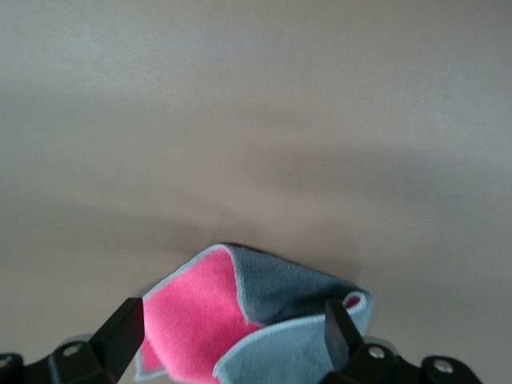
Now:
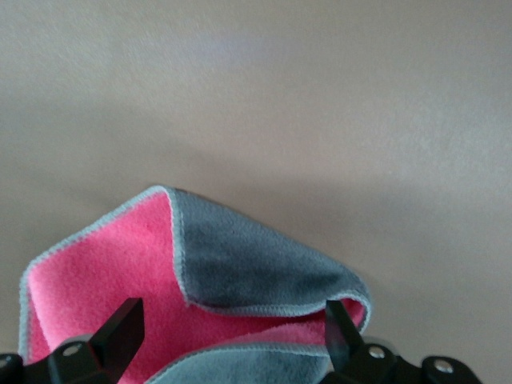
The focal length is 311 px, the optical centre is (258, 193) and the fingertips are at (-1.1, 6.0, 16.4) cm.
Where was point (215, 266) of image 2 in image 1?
[266, 297]
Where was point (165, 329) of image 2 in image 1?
[232, 341]
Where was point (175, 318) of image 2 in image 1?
[238, 333]
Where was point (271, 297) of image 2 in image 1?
[307, 313]
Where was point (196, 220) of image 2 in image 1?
[251, 269]
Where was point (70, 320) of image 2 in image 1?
[172, 341]
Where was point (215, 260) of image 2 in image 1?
[266, 293]
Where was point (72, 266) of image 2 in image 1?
[165, 303]
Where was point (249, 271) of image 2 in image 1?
[290, 298]
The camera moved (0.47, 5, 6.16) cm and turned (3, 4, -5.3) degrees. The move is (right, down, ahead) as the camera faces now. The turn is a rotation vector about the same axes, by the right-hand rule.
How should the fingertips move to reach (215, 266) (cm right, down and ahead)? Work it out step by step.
Same point in image 1: (266, 297)
Lens distortion: small
With the camera's turn undone = (266, 297) rotated by (-3, -4, 5.3) degrees = (234, 315)
Disparity in y = 315 − 266 = 49 px
Pixels from centre = 315 − 193 = 122 px
Depth = (focal length × move down − pixels from centre × move ahead) / disparity = (311 × 5 − 122 × 6.16) / 49 = (1555 − 751.52) / 49 = 803.48 / 49 = 16.4 cm
Right of the camera = (x − centre x) × depth / focal length = (215 − 258) × 16.4 / 311 = -2.3 cm
Down from the camera = (y − centre y) × depth / focal length = (266 − 193) × 16.4 / 311 = 3.8 cm
Offset = (right, down, depth) − fingertips = (-2.3, 3.8, 16.4) − (-1.1, 6.0, 16.4) = (-1.2, -2.2, 0.0) cm
If I closed now, would that point be between the fingertips? no
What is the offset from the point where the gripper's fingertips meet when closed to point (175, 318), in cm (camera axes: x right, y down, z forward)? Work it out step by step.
Same point in image 1: (238, 333)
Lens distortion: small
With the camera's turn undone = (238, 333) rotated by (-3, -4, 5.3) degrees = (201, 351)
Disparity in y = 351 − 318 = 33 px
Pixels from centre = 351 − 193 = 158 px
Depth = (focal length × move down − pixels from centre × move ahead) / disparity = (311 × 5 − 158 × 6.16) / 33 = (1555 − 973.28) / 33 = 581.72 / 33 = 17.6 cm
Right of the camera ≈ -4.7 cm
Down from the camera ≈ 7.2 cm
Offset = (right, down, depth) − fingertips = (-4.7, 7.2, 17.6) − (-1.1, 6.0, 16.4) = (-3.6, 1.2, 1.2) cm
If I closed now, would that point be between the fingertips? maybe
